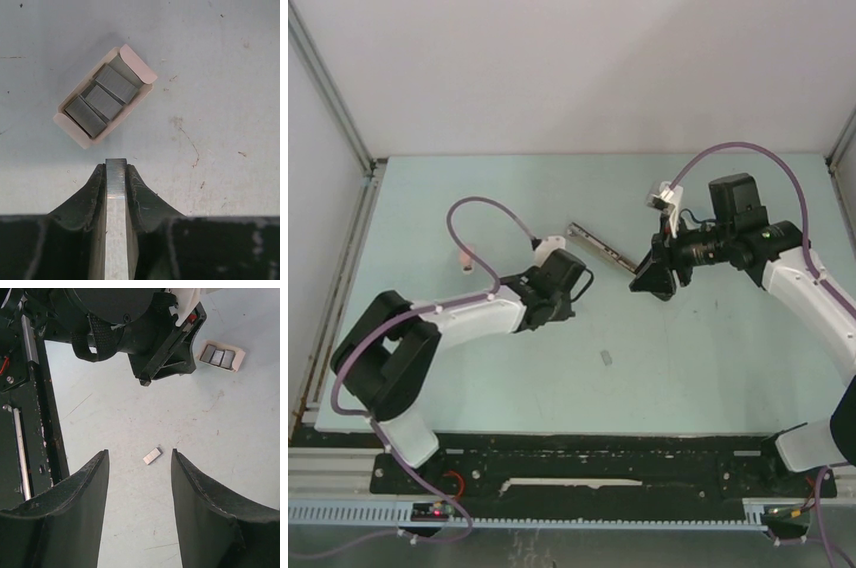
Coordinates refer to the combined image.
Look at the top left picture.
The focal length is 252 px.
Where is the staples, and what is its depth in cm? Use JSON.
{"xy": [103, 100], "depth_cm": 16.6}
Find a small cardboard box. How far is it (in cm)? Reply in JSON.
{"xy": [71, 125], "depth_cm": 16.1}
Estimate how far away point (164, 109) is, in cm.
17.4
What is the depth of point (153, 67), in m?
0.17
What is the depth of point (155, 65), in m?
0.17
